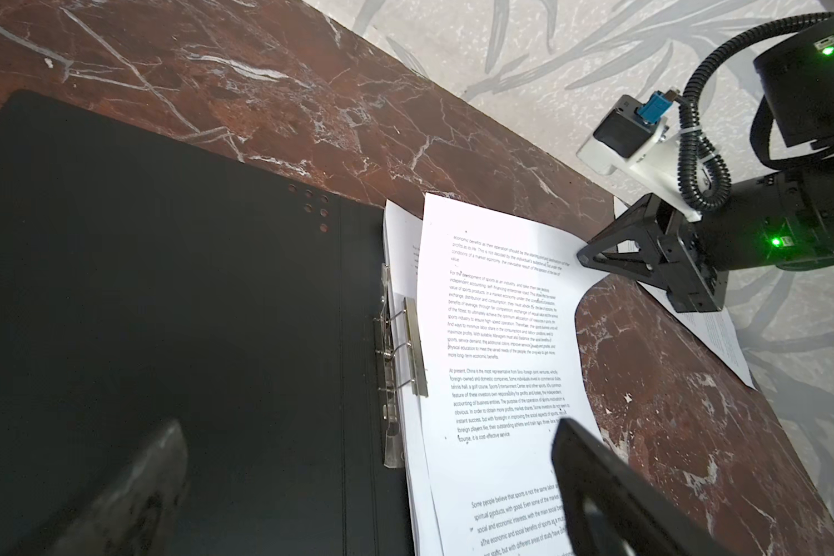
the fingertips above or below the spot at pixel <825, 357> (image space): below
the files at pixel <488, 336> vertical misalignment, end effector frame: 14.8 cm down
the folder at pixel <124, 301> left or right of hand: left
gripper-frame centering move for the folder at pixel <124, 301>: 13.7 cm left; 4.3 cm down
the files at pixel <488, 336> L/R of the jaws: right
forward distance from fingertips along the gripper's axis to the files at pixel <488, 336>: 20.2 cm
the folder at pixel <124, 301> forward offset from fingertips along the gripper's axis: 11.4 cm
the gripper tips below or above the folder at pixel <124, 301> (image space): below
